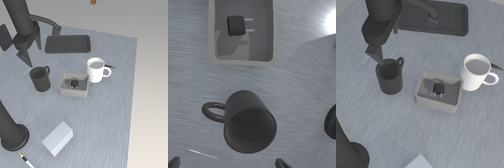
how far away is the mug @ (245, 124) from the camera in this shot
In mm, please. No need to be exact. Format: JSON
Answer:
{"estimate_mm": 267}
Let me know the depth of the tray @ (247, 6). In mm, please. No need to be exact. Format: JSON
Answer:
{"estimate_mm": 231}
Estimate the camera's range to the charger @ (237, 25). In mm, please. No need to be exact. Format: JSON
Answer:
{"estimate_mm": 211}
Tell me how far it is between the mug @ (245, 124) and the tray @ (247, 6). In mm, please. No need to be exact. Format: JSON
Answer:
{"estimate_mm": 217}
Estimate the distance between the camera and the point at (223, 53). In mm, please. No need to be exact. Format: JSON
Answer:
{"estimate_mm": 239}
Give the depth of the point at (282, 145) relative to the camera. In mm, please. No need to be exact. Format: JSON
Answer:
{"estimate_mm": 296}
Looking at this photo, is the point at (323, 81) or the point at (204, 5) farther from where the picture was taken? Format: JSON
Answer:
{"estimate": "point at (323, 81)"}
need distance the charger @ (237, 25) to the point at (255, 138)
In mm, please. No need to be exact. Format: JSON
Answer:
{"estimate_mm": 178}
